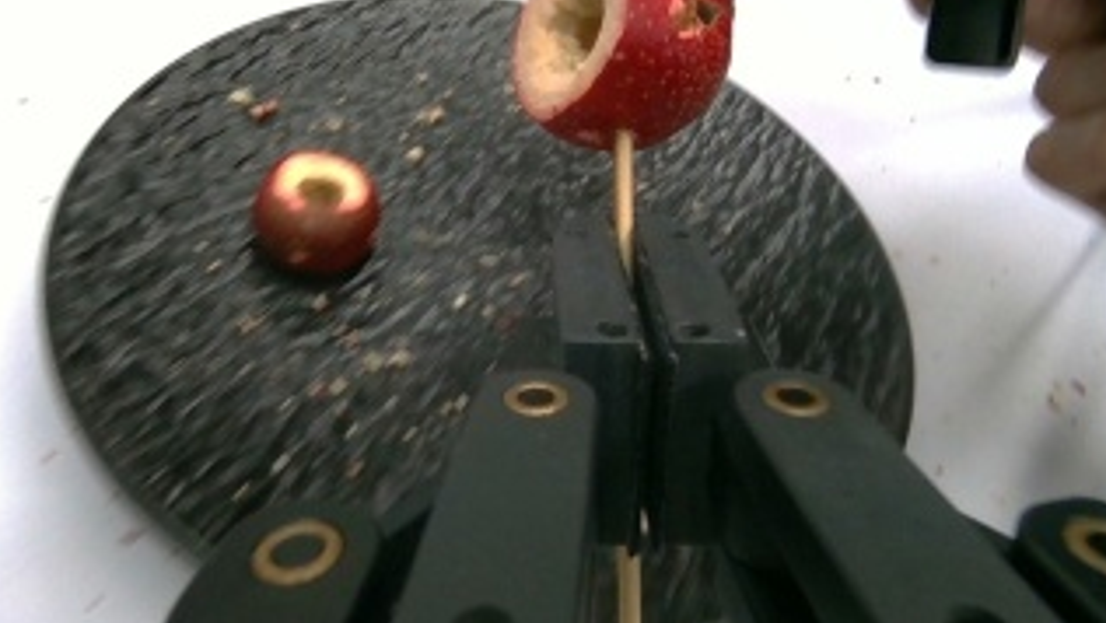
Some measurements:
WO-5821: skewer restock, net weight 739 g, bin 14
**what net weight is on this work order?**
The net weight listed is 739 g.

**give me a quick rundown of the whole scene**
A dark gripper is holding a thin stick with a red, apple-like piece on its end, hollowed or cut open. Below it is a round, dark, textured board with a smaller red round object and scattered crumbs. The surface around the board is white, and part of a hand shows at the upper right.

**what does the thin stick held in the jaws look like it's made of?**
Wood, possibly bamboo

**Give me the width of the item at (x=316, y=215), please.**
29 mm

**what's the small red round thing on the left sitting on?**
A round, dark, textured board

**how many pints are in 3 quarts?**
6 pints

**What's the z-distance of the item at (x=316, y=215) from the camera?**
174 mm

